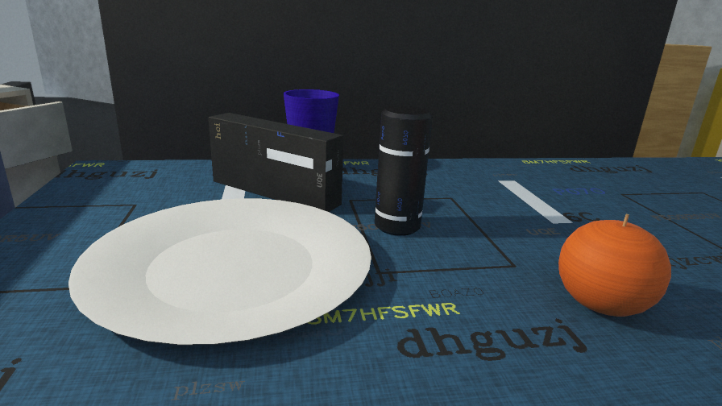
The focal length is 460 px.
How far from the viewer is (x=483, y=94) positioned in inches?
39.66

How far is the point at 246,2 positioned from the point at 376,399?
79.0 cm

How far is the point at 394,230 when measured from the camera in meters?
0.499

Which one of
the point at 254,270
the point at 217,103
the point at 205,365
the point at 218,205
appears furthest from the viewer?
the point at 217,103

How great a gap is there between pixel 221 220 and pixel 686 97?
8.319 feet

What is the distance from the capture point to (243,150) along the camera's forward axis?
58.3 cm

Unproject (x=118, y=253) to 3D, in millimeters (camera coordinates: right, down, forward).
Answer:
(-221, 46, 417)

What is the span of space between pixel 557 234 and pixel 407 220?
0.181 metres

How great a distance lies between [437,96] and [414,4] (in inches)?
7.56

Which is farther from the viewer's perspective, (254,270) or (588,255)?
(254,270)

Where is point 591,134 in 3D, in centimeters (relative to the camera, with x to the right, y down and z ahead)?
(55.0, -16.2, 109.2)

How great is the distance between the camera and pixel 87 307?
33.4 cm

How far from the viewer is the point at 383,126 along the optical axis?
0.471 m

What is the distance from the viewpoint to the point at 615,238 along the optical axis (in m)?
0.358

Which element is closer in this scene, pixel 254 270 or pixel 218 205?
pixel 254 270

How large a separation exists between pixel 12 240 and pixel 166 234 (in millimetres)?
150

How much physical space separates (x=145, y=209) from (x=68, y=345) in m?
0.241

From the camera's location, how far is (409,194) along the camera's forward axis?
1.586ft

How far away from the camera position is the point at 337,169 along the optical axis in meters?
0.548

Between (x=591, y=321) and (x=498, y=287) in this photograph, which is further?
(x=498, y=287)

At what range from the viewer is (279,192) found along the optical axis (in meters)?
0.575

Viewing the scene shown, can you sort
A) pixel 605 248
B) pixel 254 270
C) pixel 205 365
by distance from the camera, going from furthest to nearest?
pixel 254 270, pixel 605 248, pixel 205 365

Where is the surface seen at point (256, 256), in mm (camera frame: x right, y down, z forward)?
(-100, 51, 440)
